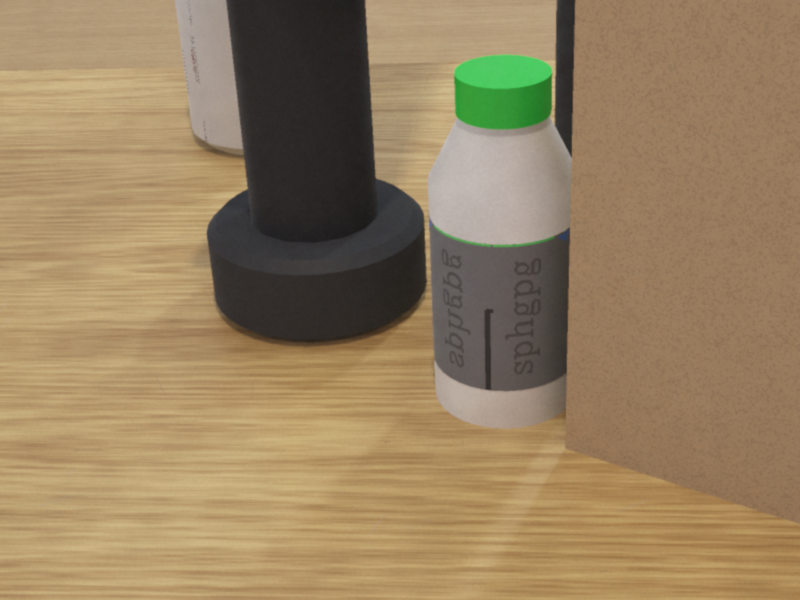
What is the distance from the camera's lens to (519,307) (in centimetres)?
40.9

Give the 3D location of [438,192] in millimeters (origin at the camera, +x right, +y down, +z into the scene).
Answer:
(12, -34, 403)

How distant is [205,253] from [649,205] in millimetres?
244

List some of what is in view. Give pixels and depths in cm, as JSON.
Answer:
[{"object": "bottle", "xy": [501, 247], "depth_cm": 39.8}]

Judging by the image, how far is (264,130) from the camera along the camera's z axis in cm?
46.3

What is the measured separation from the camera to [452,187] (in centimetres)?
39.9

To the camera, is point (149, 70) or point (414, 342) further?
point (149, 70)

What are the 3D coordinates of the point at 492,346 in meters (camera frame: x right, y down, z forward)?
(0.030, 0.015, 0.417)

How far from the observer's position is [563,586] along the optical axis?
1.198ft

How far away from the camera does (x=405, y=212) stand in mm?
499

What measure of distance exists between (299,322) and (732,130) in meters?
0.193

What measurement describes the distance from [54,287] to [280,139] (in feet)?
0.436

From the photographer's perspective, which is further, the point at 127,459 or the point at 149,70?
the point at 149,70

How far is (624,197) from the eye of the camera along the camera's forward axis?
366mm

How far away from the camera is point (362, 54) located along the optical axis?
460 mm

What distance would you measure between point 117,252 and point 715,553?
296 millimetres

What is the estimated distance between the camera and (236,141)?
24.92 inches

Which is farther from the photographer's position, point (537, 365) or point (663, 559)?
point (537, 365)
